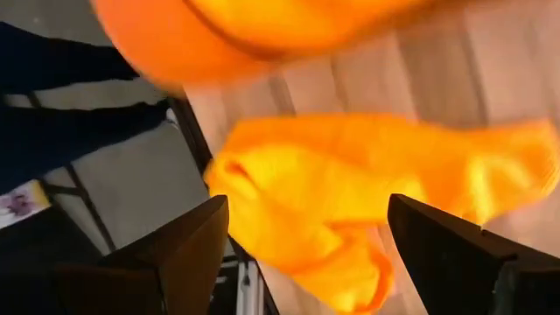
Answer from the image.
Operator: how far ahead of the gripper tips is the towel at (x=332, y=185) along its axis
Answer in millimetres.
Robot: 99 millimetres.
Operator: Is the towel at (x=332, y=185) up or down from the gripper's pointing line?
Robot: Down.
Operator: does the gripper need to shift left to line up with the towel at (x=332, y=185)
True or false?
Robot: False.
